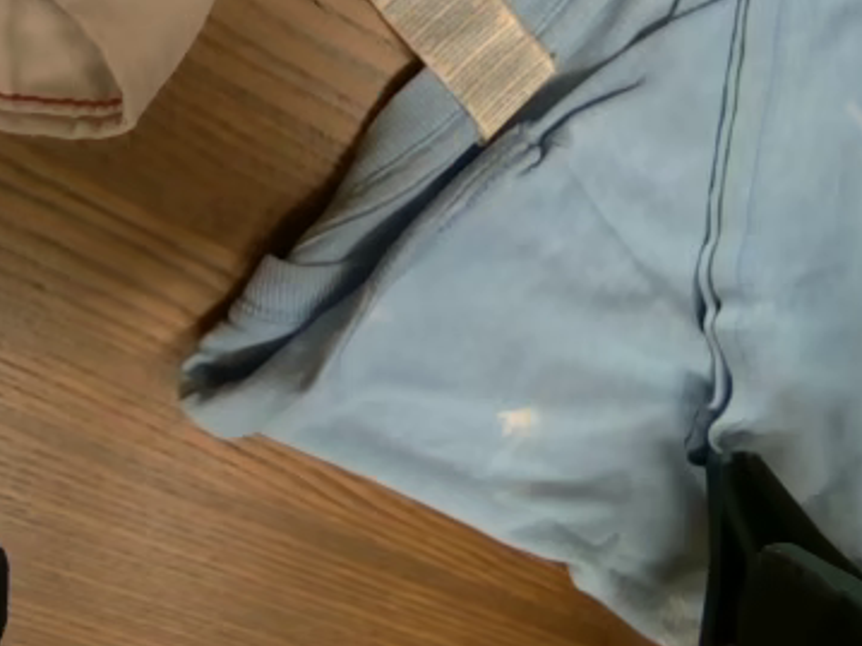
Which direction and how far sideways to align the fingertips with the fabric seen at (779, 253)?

right by 0.126 metres

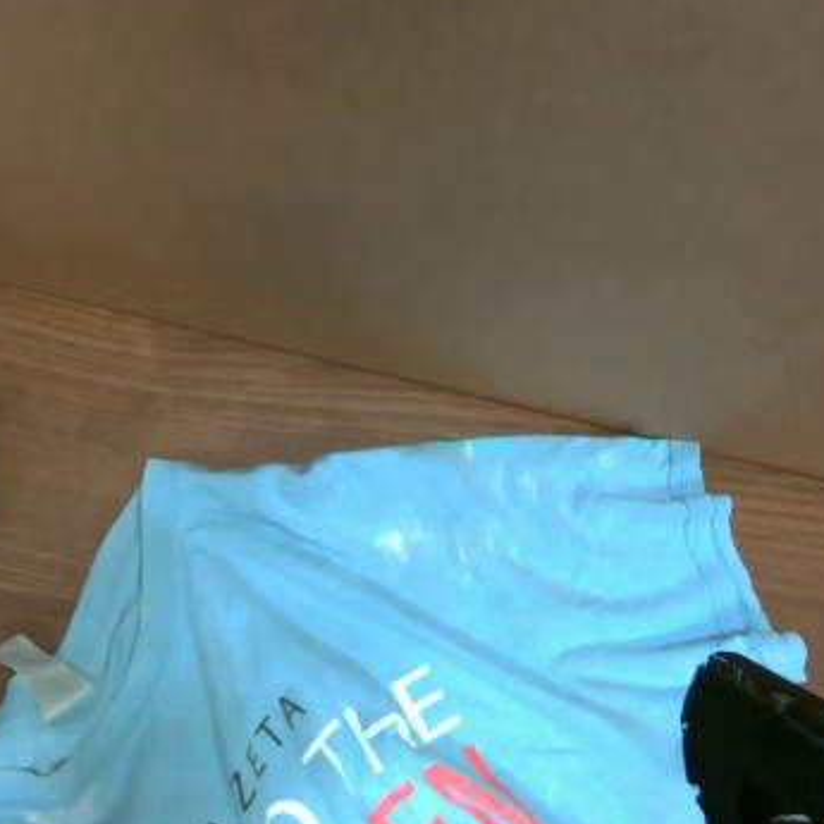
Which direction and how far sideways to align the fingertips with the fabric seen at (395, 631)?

right by 0.037 metres

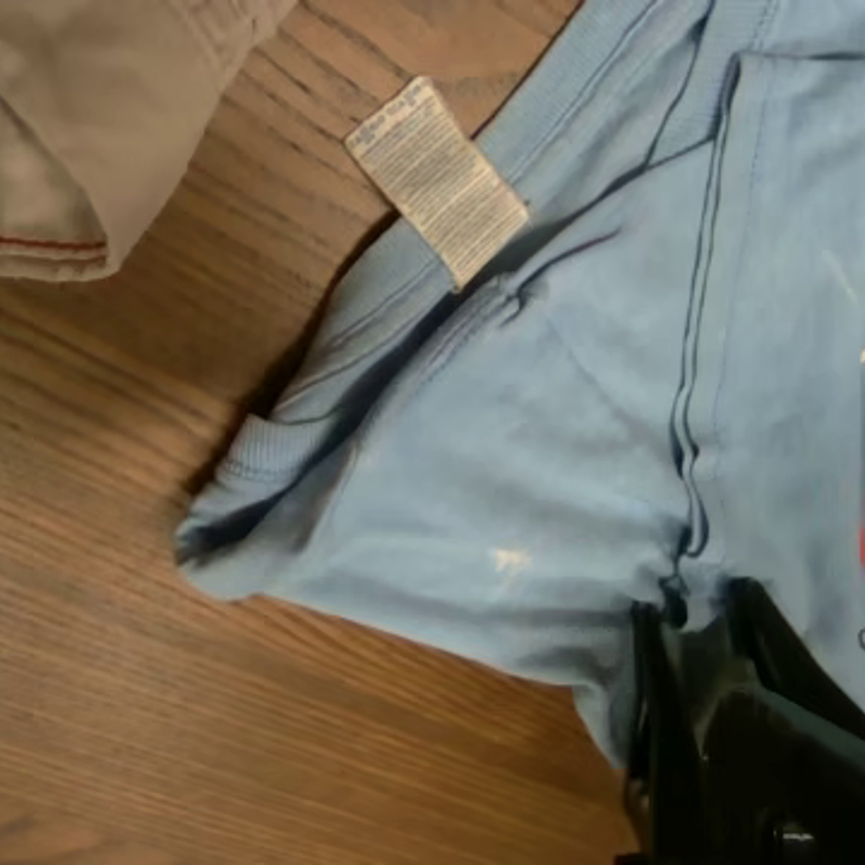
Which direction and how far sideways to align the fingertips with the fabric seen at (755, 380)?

right by 0.129 metres

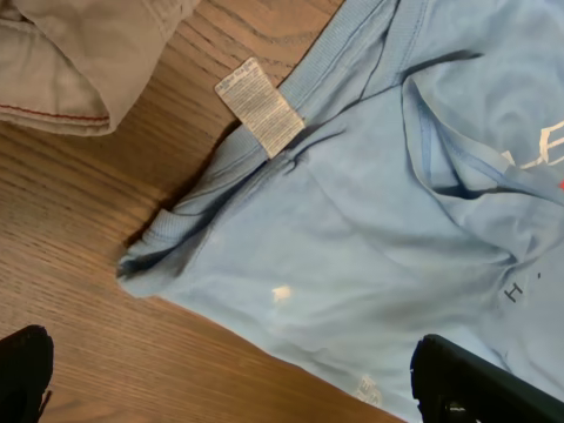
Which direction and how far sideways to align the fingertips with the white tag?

right by 0.008 metres

